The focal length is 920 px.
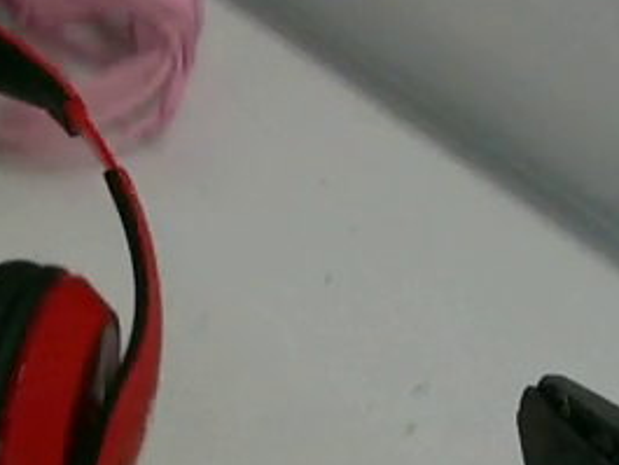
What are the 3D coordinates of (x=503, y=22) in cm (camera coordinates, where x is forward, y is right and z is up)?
(67.5, 13.9, 15.2)

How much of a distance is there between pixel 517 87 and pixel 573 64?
4.9 cm

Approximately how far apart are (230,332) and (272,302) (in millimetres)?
35

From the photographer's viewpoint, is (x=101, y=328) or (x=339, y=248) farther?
(x=339, y=248)

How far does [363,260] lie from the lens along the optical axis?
0.577m

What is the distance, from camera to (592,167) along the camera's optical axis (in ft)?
2.235

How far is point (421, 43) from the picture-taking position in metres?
0.727

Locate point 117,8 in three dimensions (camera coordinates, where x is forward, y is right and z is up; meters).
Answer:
(0.579, -0.121, 0.142)

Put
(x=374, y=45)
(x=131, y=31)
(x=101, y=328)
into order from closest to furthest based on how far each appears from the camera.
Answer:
(x=101, y=328) < (x=131, y=31) < (x=374, y=45)

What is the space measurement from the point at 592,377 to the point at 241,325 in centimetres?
21.2

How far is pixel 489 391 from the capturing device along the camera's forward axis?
20.83 inches

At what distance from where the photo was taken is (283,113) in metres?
0.656

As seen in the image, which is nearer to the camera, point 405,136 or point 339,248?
point 339,248

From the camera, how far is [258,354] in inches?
20.11

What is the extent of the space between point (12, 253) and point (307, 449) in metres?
0.202

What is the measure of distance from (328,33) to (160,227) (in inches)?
11.31

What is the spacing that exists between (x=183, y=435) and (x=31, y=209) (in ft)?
0.575

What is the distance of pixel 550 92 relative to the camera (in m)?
0.676

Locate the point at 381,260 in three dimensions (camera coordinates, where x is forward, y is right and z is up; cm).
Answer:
(58.0, 4.5, -1.8)

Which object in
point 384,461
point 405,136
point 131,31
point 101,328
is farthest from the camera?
point 405,136

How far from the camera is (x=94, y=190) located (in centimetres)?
56.7

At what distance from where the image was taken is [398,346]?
0.537m

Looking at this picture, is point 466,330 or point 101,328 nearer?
point 101,328
